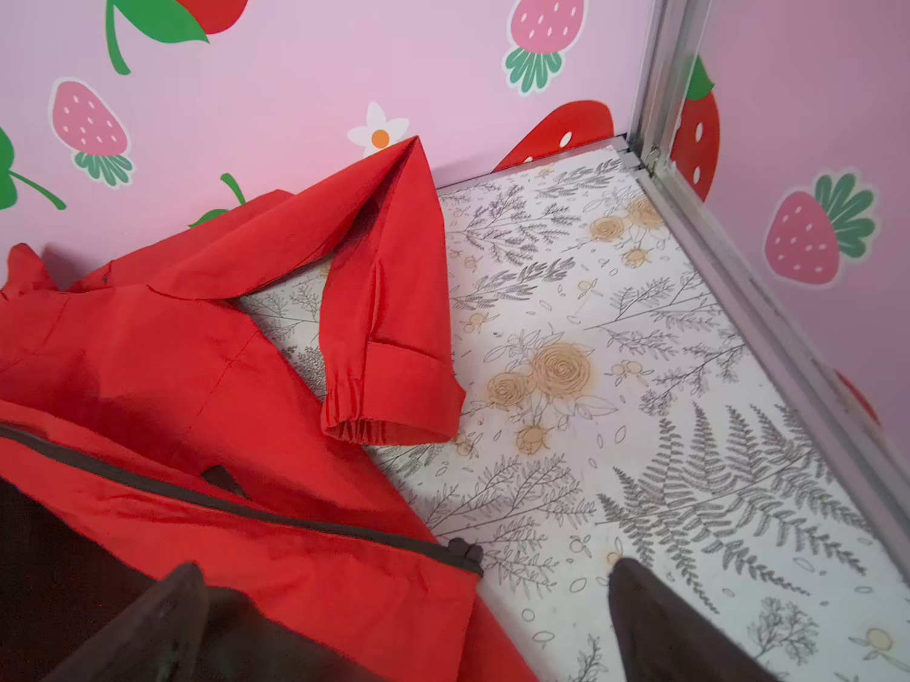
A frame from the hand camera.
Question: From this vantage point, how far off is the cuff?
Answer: 25.7 centimeters

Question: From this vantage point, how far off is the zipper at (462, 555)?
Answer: 21.4 centimeters

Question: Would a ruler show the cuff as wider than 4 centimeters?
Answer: Yes

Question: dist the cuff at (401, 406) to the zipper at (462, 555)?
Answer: 8.7 centimeters

